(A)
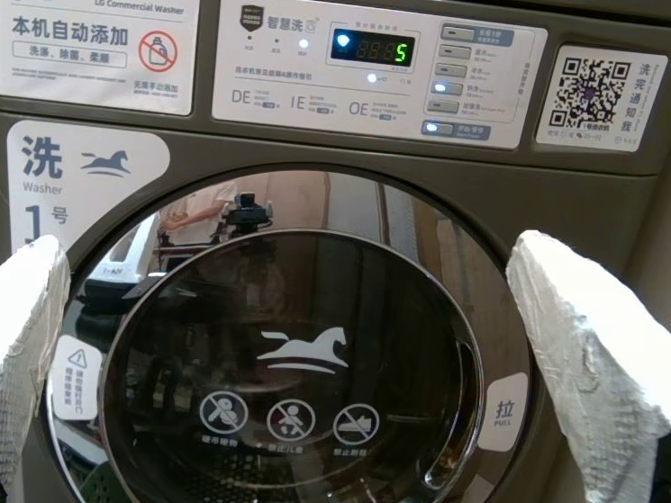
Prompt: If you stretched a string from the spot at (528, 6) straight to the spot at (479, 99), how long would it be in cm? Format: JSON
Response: {"estimate_cm": 8.2}

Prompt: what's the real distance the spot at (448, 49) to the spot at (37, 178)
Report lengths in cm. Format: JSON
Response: {"estimate_cm": 38.0}

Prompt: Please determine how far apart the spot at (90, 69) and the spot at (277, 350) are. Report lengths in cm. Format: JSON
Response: {"estimate_cm": 32.7}

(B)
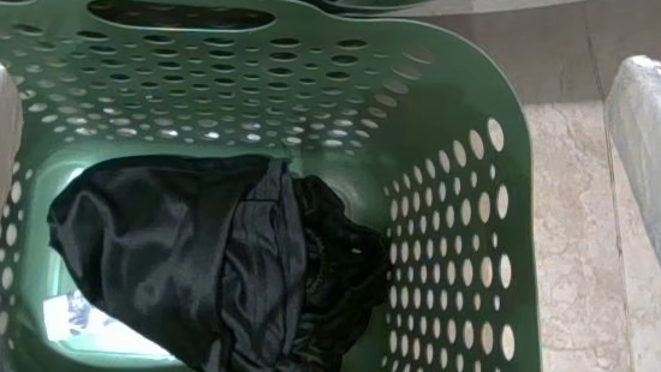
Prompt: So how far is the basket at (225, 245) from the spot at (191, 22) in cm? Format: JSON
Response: {"estimate_cm": 21.6}

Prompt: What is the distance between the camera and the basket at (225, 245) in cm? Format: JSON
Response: {"estimate_cm": 59.5}

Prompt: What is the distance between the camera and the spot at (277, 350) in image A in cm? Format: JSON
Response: {"estimate_cm": 61.6}

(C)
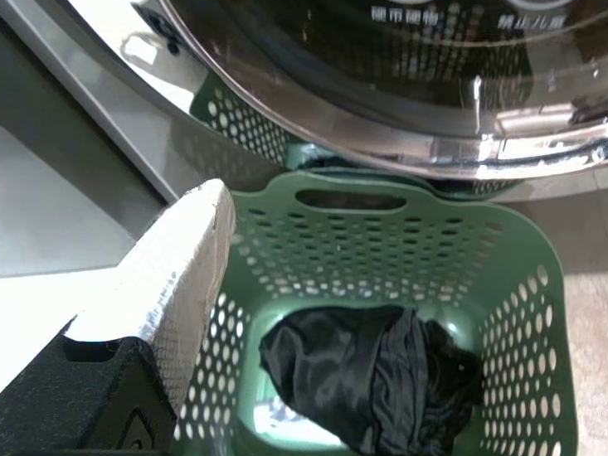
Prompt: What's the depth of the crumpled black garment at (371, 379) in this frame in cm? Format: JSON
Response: {"estimate_cm": 62.3}

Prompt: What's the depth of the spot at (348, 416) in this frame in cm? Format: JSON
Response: {"estimate_cm": 63.8}

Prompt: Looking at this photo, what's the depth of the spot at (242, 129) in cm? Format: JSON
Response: {"estimate_cm": 41.8}

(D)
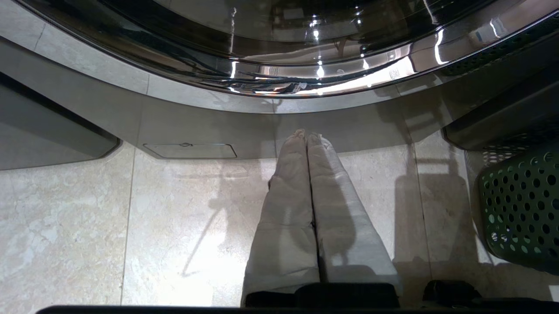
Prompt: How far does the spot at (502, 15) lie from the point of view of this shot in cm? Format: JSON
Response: {"estimate_cm": 24.7}

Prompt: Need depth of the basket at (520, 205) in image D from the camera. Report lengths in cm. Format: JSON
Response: {"estimate_cm": 52.0}

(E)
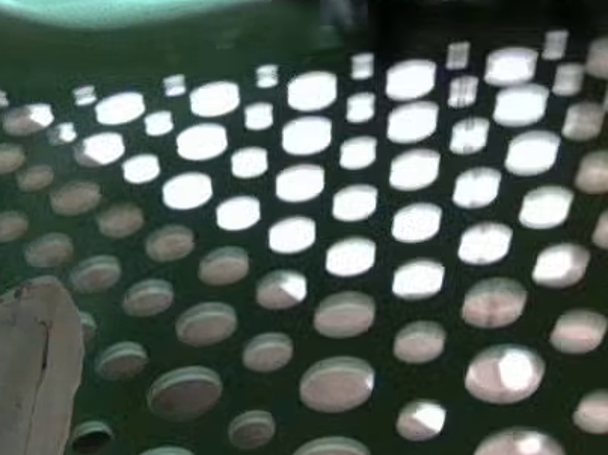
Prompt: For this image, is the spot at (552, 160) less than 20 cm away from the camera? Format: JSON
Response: {"estimate": false}

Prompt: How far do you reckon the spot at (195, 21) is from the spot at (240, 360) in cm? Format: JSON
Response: {"estimate_cm": 18.4}

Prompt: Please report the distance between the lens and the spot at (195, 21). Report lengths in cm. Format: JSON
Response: {"estimate_cm": 40.4}

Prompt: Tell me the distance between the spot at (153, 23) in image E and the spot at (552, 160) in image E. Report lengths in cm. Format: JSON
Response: {"estimate_cm": 17.5}

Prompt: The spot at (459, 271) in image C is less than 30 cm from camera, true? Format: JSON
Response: {"estimate": false}

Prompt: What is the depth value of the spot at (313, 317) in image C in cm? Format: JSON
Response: {"estimate_cm": 70.2}

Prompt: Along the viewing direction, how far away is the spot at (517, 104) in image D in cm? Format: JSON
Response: {"estimate_cm": 47.6}

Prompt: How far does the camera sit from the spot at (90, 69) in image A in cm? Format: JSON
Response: {"estimate_cm": 48.5}

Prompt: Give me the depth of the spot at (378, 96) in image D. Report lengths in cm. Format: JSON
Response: {"estimate_cm": 35.2}

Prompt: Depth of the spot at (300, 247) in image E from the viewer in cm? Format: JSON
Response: {"estimate_cm": 30.1}

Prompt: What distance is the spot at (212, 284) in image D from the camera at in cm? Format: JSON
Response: {"estimate_cm": 61.2}

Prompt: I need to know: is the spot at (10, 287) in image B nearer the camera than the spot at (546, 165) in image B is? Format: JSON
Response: {"estimate": true}

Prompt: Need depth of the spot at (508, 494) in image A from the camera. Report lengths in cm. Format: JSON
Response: {"estimate_cm": 74.0}

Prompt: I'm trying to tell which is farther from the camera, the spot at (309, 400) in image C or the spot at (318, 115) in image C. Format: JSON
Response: {"estimate": "spot at (309, 400) in image C"}

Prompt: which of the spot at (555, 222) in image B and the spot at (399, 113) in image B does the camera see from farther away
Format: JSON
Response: {"estimate": "spot at (555, 222) in image B"}

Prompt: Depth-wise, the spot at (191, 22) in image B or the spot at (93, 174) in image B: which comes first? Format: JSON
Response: {"estimate": "spot at (191, 22) in image B"}

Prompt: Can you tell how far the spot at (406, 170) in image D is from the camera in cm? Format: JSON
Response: {"estimate_cm": 67.7}

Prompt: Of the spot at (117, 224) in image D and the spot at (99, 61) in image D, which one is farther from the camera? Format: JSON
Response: {"estimate": "spot at (117, 224) in image D"}

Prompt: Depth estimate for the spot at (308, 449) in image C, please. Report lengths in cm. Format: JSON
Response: {"estimate_cm": 69.7}

